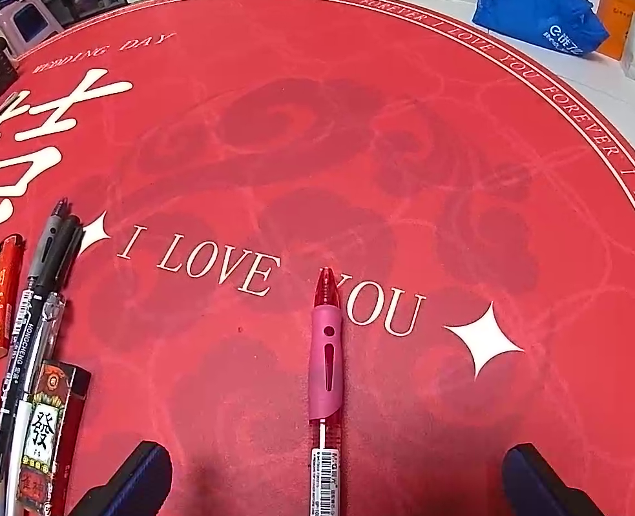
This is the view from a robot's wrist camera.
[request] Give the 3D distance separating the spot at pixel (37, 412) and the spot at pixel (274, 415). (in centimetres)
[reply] 10.7
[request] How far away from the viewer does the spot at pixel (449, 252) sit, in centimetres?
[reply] 15.6
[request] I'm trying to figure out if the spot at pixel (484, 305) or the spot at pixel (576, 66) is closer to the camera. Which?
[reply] spot at pixel (484, 305)
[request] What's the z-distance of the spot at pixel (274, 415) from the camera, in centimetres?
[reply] 13.0
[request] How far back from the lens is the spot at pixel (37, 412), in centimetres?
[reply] 13.1
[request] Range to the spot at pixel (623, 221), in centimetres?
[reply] 15.6
